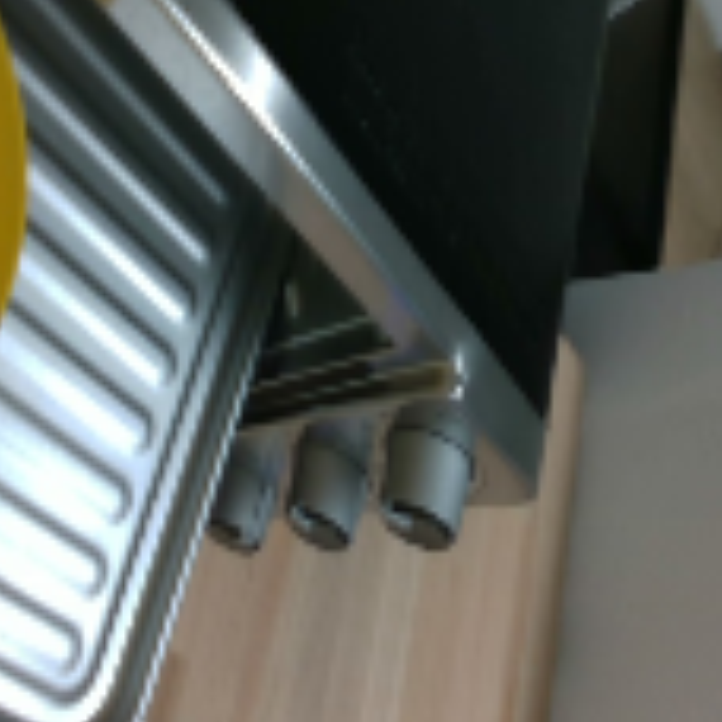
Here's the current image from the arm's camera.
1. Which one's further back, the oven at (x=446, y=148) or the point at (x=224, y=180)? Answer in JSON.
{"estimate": "point at (x=224, y=180)"}
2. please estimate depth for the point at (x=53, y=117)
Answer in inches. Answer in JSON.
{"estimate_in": 11.7}
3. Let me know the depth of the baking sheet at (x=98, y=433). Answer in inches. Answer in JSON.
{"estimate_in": 12.0}
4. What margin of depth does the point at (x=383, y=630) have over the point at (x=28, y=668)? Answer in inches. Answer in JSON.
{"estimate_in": 9.3}
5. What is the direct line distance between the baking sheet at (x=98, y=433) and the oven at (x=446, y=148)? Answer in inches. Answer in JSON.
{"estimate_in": 6.1}
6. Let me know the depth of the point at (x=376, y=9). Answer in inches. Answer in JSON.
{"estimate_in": 10.2}
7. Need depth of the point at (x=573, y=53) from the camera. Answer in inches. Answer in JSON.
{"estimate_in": 13.8}
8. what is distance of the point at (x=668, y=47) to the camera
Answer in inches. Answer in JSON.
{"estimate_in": 42.6}
